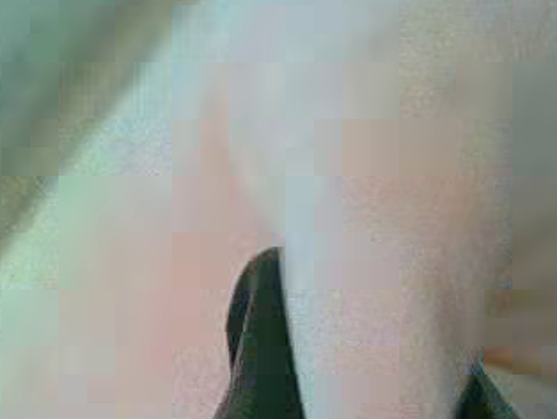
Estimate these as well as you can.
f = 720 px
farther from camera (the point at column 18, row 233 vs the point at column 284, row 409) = the point at column 18, row 233
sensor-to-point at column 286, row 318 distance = 68 mm
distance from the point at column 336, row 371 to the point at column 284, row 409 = 6 mm
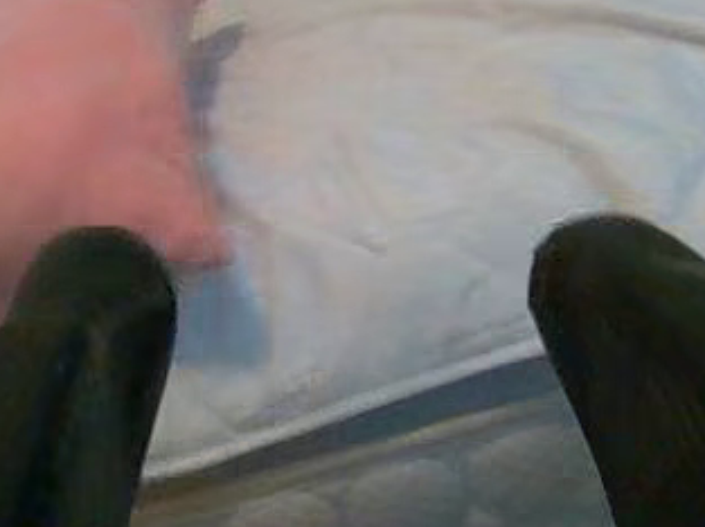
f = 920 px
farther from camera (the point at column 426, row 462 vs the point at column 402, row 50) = the point at column 402, row 50
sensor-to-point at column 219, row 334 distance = 509 mm
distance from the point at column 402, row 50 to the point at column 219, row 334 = 271 mm
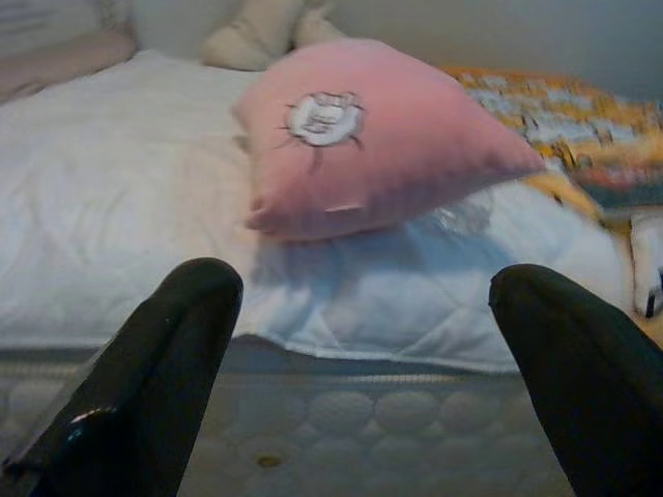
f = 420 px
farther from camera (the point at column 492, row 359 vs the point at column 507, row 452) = the point at column 507, row 452
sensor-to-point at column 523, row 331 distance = 91 mm
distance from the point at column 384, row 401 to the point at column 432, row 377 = 54 mm
